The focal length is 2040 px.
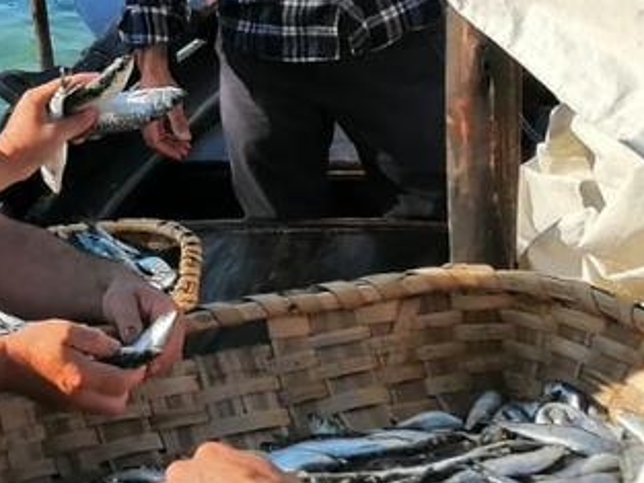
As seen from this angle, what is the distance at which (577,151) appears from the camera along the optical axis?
14.8 ft

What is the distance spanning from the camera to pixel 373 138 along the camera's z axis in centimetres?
539

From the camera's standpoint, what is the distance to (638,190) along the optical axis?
4199mm

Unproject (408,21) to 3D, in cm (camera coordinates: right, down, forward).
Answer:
(21, -55, 514)

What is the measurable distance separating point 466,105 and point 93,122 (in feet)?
3.26

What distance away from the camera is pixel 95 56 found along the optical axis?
7.36 metres

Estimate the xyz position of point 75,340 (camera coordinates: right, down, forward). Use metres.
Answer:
(-0.45, 0.18, 3.70)

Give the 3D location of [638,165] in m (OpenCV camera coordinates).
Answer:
(0.62, -0.15, 4.19)

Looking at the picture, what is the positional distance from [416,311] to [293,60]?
1.21 m

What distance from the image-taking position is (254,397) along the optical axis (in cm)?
409

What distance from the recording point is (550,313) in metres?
4.25

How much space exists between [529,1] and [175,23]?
5.64ft

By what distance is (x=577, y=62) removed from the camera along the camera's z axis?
12.5ft

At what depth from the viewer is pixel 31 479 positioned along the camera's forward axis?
12.6ft

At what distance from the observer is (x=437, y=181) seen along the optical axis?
17.8ft

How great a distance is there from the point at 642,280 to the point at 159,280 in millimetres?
1086

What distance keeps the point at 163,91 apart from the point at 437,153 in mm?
1300
